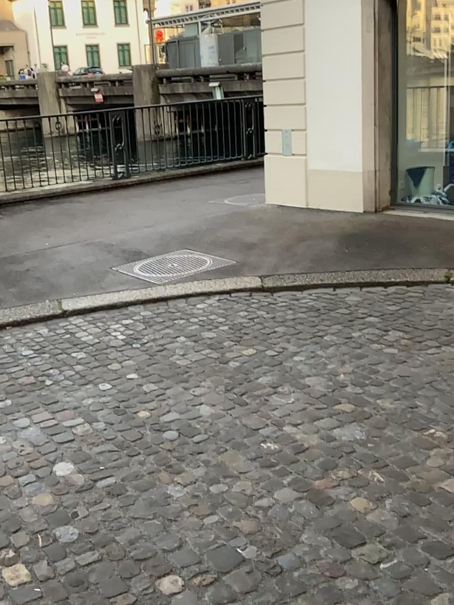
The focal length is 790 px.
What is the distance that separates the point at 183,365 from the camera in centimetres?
450

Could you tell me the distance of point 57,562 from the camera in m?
2.69

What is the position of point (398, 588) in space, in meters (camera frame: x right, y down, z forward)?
(0.51, 0.85, 2.43)

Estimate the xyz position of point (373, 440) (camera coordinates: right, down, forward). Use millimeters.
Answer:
(609, 576, 3399)

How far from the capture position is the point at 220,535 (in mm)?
2769

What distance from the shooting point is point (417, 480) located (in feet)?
9.94

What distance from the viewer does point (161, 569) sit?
2.60 meters

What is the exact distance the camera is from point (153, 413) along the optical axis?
3.88 metres

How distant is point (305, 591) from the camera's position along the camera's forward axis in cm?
244

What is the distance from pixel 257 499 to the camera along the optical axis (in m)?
3.00

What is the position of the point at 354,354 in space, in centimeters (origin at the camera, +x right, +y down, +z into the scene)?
(70, 29, 445)

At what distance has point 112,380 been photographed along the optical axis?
4388mm
